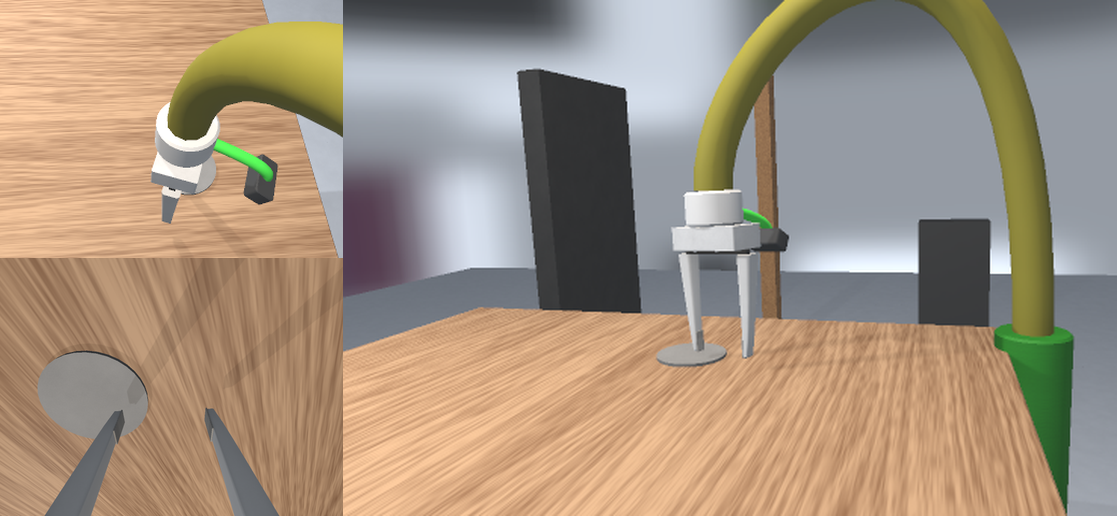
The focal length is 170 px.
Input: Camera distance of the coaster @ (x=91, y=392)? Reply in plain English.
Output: Estimated at 0.146 m.
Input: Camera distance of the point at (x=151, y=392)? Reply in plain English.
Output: Estimated at 0.155 m.
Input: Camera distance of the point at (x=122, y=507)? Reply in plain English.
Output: Estimated at 0.253 m.
